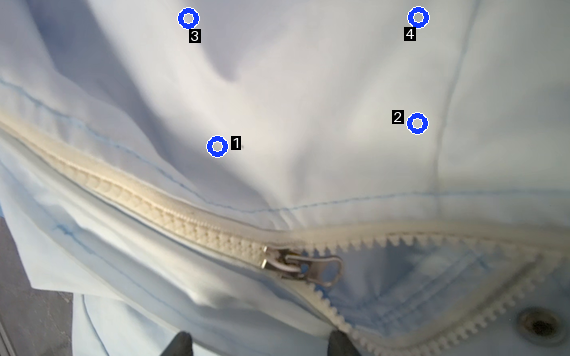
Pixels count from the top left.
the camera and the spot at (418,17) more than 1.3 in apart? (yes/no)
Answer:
Yes.
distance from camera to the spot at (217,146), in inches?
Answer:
4.1 in.
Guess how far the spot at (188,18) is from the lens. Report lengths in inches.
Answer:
4.0 in.
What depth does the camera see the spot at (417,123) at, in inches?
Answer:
3.3 in.
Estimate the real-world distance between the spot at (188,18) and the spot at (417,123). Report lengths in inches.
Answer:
3.5 in.
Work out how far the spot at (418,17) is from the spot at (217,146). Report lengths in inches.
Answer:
2.9 in.
